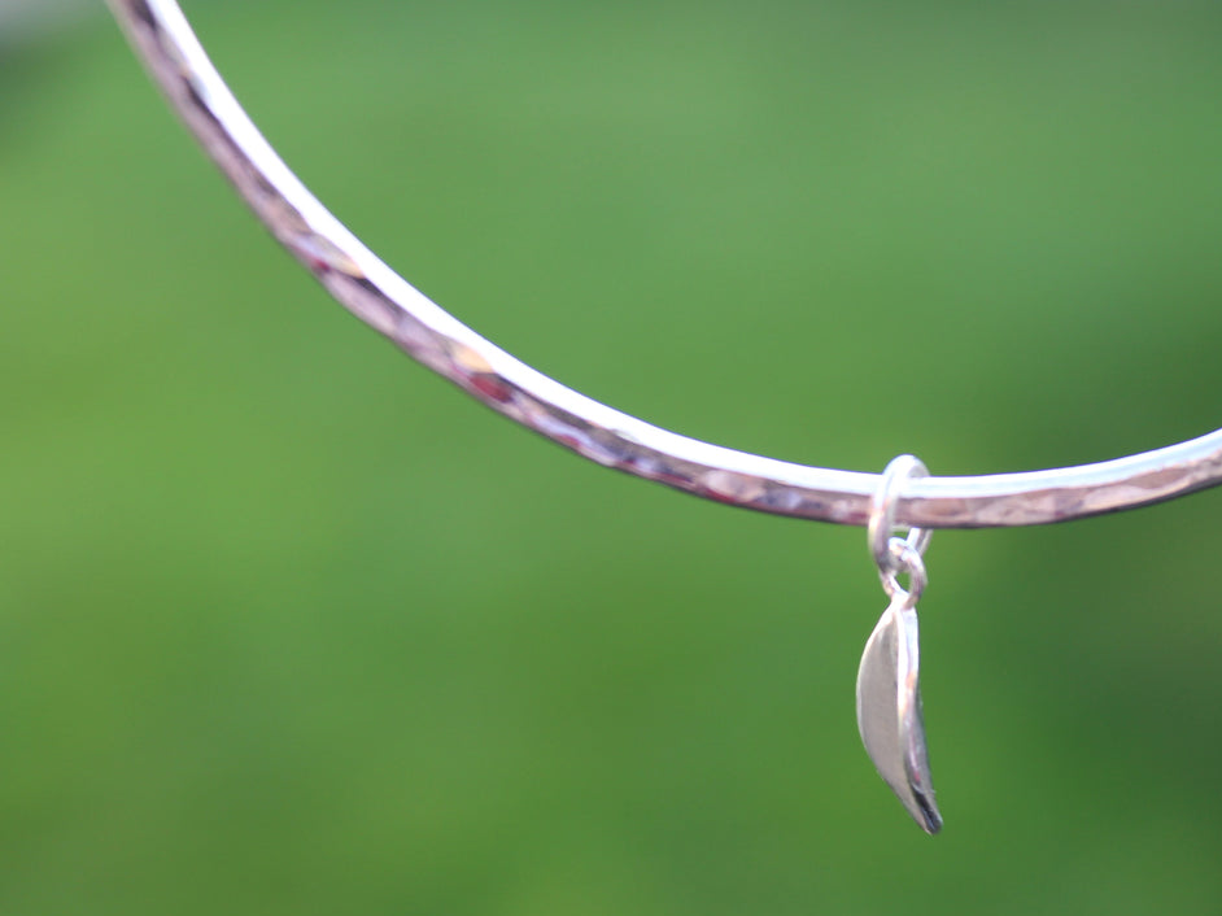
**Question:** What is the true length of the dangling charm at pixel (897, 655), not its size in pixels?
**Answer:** 0.014 m

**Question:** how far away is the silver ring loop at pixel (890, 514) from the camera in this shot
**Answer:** 0.095 m

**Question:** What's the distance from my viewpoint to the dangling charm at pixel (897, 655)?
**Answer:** 0.096 m

